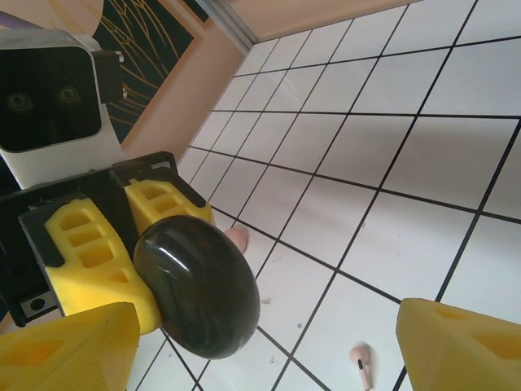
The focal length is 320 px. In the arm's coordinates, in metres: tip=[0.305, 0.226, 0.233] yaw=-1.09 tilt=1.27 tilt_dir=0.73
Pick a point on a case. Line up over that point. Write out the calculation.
Case: pixel (199, 285)
Where the gripper would land: (267, 317)
Gap right in the image ~ -0.008 m
Gap up in the image ~ 0.006 m
Image right, in the arm's axes = (cos(yaw), sin(yaw)) = (cos(-1.09), sin(-1.09)) = (0.462, -0.887)
Image up, in the arm's axes = (-sin(yaw), cos(yaw)) = (0.887, 0.462)
Move = gap right * image right + gap up * image up = -0.008 * (0.462, -0.887) + 0.006 * (0.887, 0.462) = (0.002, 0.010) m
Target = tip + move = (0.305, 0.226) + (0.002, 0.010) = (0.307, 0.236) m
Distance to move = sqrt(0.002**2 + 0.010**2) = 0.010 m
Lined up to begin with (within 0.02 m)? 0.010 < 0.02, so yes
